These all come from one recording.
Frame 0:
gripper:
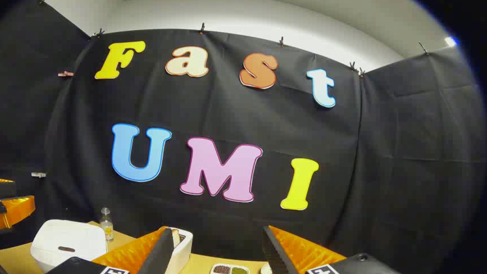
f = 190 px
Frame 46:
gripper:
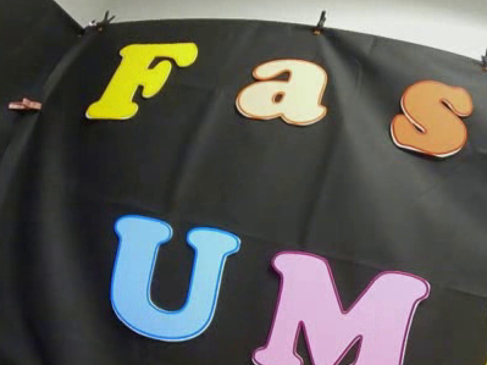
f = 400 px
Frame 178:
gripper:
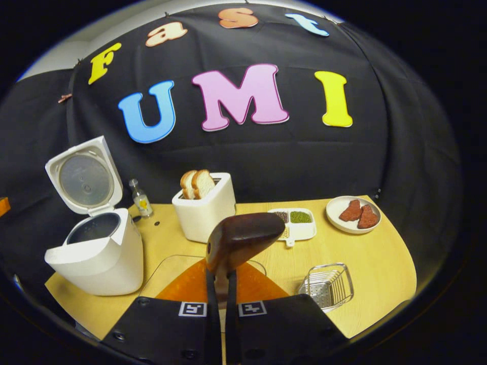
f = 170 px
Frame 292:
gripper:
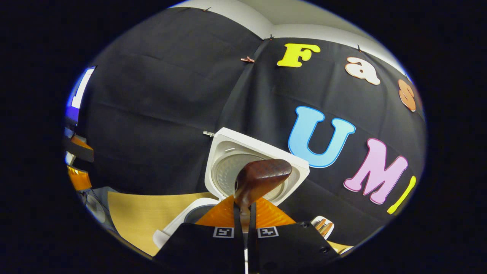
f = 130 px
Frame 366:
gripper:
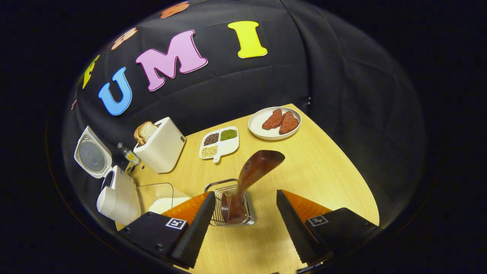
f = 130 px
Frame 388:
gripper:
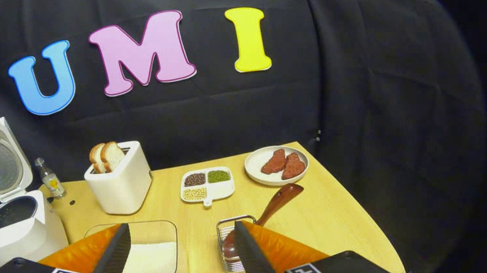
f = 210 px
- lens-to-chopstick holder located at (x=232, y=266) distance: 300 mm.
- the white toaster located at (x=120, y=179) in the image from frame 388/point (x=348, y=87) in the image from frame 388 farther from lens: Point (x=348, y=87) in the image from frame 388.
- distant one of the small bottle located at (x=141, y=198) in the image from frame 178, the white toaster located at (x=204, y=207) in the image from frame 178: The small bottle.
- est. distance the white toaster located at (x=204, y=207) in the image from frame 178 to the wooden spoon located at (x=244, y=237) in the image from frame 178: 334 mm.
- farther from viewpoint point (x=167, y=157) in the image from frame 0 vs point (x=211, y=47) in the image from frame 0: Point (x=211, y=47) in the image from frame 0.
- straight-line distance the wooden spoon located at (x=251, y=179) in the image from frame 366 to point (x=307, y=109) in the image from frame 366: 818 mm.
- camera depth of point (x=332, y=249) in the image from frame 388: 350 mm.
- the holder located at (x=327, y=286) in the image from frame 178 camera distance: 228 mm.
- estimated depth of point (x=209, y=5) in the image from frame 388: 612 mm.
